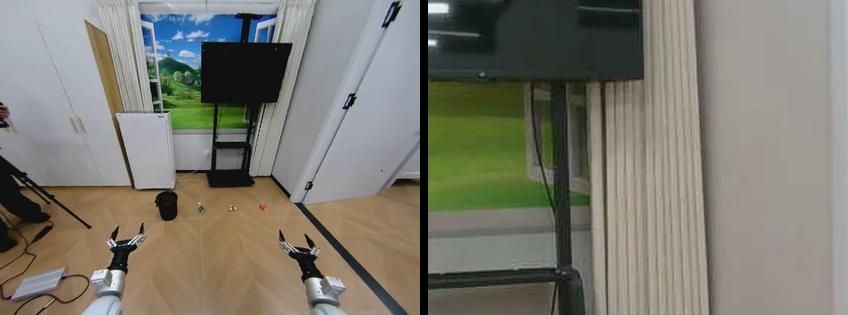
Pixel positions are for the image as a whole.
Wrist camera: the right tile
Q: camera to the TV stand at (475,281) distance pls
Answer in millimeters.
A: 1525 millimeters
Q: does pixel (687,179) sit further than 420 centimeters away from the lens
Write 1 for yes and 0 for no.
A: 0
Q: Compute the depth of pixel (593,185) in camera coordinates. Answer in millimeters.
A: 1827 millimeters
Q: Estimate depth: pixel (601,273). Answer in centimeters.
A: 180.4 centimeters
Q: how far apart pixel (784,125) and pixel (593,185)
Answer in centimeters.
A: 57.6 centimeters
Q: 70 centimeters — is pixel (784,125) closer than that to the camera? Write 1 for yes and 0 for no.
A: 0
